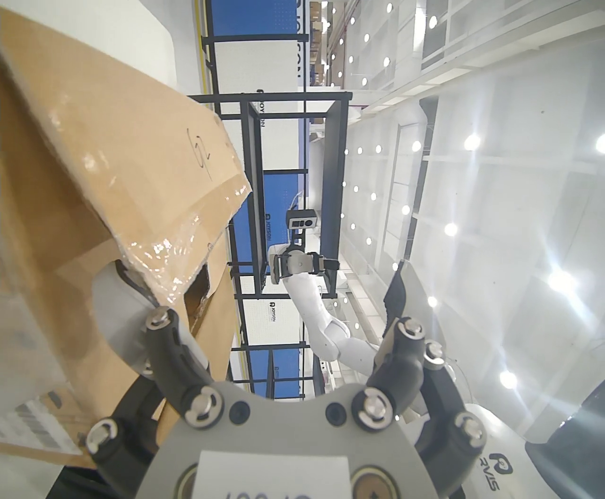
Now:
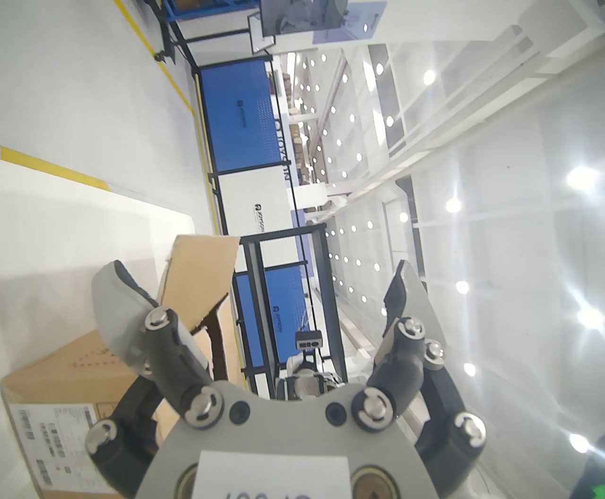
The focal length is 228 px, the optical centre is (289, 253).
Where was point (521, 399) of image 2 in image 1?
[468, 336]
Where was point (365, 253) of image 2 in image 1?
[365, 179]
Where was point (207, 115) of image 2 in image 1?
out of view
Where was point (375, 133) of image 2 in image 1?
[412, 34]
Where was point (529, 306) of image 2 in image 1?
[508, 258]
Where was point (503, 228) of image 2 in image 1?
[515, 177]
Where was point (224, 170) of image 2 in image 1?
[223, 35]
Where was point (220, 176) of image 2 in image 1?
[217, 44]
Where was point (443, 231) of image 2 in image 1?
[452, 168]
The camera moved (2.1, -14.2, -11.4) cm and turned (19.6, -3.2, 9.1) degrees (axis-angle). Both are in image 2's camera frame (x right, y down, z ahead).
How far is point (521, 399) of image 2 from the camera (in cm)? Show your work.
Match in image 1: (468, 336)
Lens distortion: too large to triangulate
Depth ≈ 251.5 cm
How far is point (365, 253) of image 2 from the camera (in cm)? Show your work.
Match in image 1: (365, 179)
Lens distortion: small
Without the rotation = (365, 179) rotated by (-19.6, 3.2, -9.1) degrees = (368, 247)
Disparity in y = 247 − 253 = -6 px, too small to triangulate
Depth ≈ 588.3 cm
